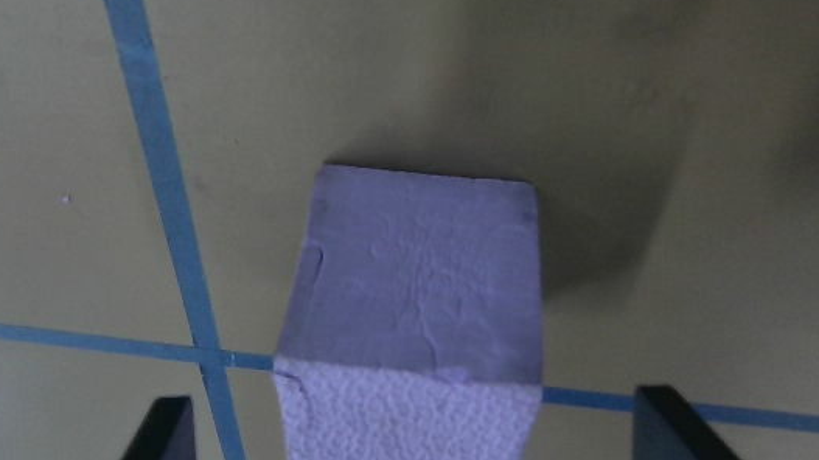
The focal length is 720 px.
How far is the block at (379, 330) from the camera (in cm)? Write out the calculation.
Real size: about 5.5 cm
Endpoints: (285, 319), (541, 351)
Size in pixels = sqrt((541 - 285)^2 + (351 - 319)^2) = 258 px
Distance from the camera = focal length * real size / size in pixels = 720 * 5.5 / 258 = 15.3 cm
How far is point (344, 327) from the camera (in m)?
0.155
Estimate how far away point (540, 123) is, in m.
0.178
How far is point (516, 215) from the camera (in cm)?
18.2
